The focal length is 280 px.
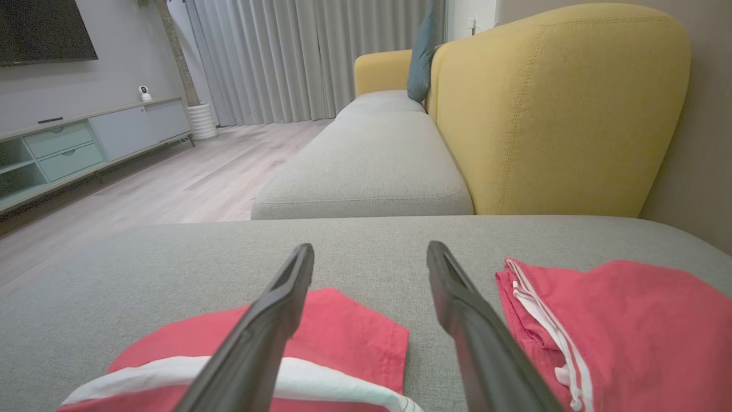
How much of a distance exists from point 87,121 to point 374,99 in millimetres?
2030

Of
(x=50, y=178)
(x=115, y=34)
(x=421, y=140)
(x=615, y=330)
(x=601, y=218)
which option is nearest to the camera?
(x=615, y=330)

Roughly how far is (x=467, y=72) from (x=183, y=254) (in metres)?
0.83

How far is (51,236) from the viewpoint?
1.41m

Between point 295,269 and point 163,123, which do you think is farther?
point 163,123

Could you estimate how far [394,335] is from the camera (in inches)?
9.70

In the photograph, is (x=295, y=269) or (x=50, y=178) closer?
(x=295, y=269)

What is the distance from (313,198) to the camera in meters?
0.68

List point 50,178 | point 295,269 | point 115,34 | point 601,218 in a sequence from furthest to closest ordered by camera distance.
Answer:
point 115,34
point 50,178
point 601,218
point 295,269

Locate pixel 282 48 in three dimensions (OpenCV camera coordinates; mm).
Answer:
(-1019, -2179, 3359)

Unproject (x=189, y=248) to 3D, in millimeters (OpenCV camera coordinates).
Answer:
(-288, 32, 454)

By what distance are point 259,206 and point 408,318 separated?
0.54m

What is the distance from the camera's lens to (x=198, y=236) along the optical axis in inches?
19.50

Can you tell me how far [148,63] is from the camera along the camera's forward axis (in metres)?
2.73

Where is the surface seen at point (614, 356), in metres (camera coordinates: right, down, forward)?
(0.188, 0.097, 0.206)

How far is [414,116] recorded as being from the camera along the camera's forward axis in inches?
54.73

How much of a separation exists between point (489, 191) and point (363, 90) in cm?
247.0

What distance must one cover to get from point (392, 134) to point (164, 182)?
1.82 m

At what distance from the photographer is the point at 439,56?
60.20 inches

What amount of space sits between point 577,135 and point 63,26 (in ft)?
10.64

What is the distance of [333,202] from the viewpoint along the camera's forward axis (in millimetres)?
669

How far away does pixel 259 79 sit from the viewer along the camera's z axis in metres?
3.57

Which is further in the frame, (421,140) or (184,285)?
(421,140)
